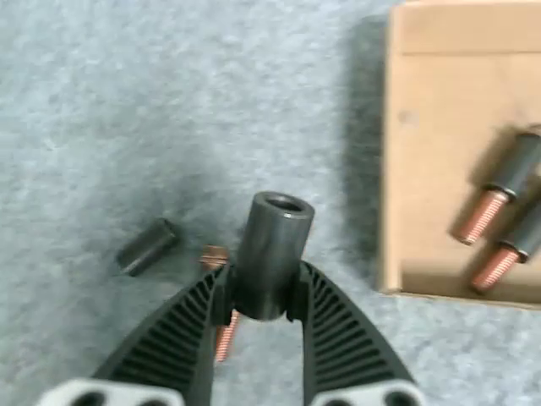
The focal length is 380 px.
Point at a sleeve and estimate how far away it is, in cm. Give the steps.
Position in the image: (271, 245)
Edges: (250, 317), (287, 195)
Size in the image = √((287 - 250)² + (317 - 195)²) = 127 px
Actual size ≈ 4.0 cm
Depth = focal length × actual size / size in the image = 380 × 4.0 / 127 = 12.0 cm
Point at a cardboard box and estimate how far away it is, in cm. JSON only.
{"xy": [423, 30], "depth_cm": 22.1}
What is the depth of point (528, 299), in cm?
19.4
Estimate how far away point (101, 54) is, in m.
0.28
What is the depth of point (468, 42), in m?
0.23
